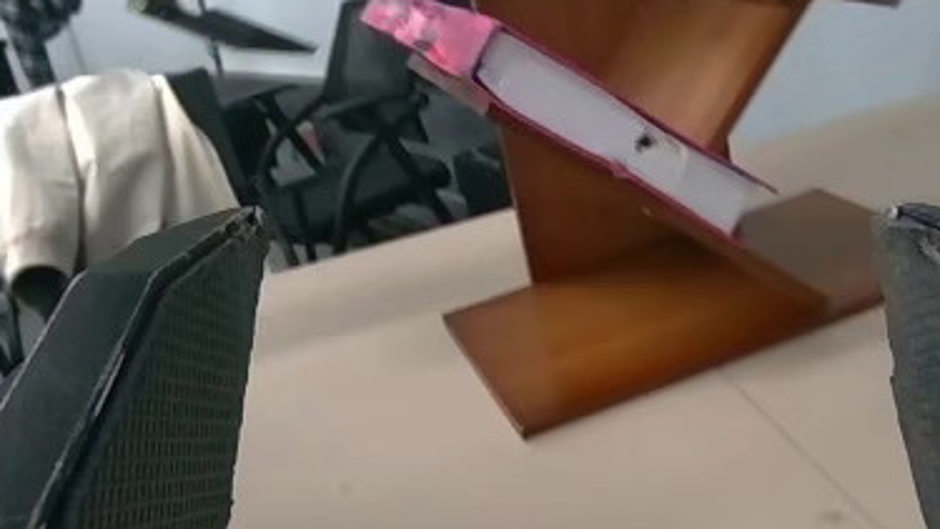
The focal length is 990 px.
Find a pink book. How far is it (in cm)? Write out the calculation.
Location: (475, 58)
Edges: (547, 137), (583, 74)
Size in pixels = sqrt((583 - 547)^2 + (137 - 74)^2) = 73 px
Actual size ≈ 3.6 cm
Depth = focal length * actual size / size in pixels = 990 * 3.6 / 73 = 48.8 cm
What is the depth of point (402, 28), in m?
0.521
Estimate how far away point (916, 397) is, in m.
0.091
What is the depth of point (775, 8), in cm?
52.2
